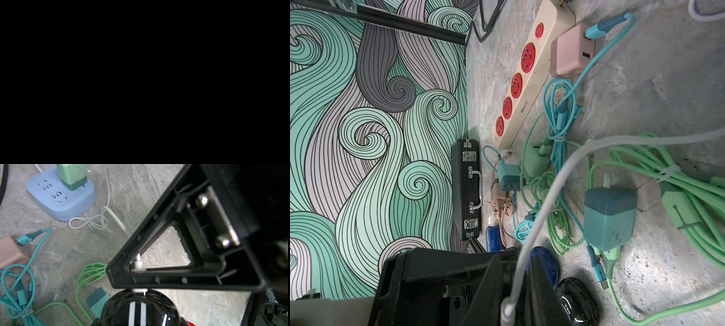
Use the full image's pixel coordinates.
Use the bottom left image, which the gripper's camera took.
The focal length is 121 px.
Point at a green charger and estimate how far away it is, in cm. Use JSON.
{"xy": [70, 171], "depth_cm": 20.3}
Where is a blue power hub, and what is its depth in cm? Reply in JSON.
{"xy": [58, 199], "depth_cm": 21.9}
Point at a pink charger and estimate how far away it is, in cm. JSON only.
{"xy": [3, 254], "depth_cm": 17.7}
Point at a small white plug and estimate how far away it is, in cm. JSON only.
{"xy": [138, 263], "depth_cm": 8.2}
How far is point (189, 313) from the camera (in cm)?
22.0
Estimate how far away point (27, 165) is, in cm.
26.8
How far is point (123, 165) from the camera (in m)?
0.322
